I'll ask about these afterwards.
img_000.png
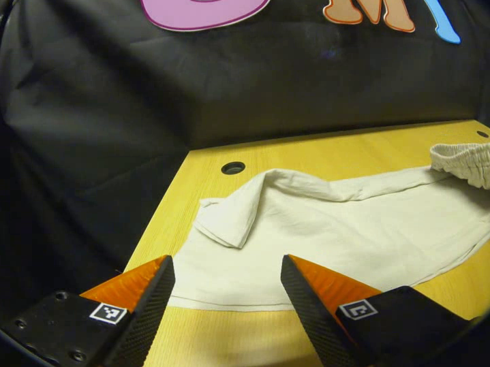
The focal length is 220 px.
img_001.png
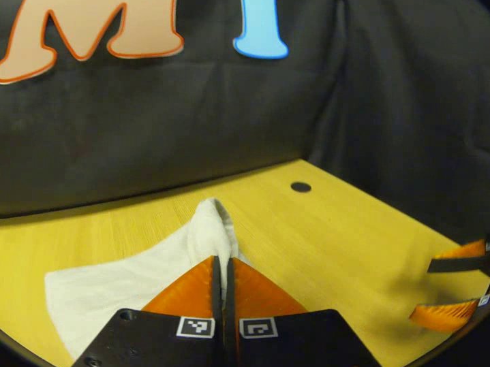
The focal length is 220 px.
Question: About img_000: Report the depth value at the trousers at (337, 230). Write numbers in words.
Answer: Twenty-six centimetres.

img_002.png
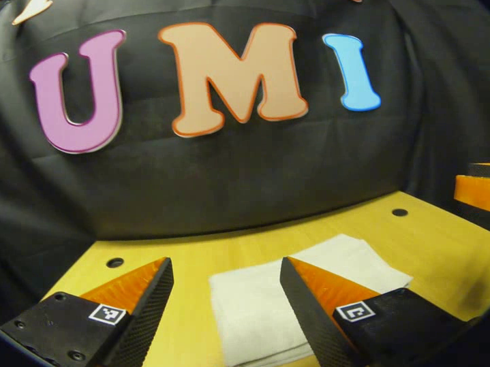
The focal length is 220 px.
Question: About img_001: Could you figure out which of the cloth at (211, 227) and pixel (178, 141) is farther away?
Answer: Pixel (178, 141).

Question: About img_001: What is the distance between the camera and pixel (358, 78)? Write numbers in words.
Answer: Sixty-four centimetres.

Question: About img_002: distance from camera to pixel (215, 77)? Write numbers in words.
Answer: Forty-one centimetres.

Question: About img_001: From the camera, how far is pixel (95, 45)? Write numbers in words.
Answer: Twenty-two centimetres.

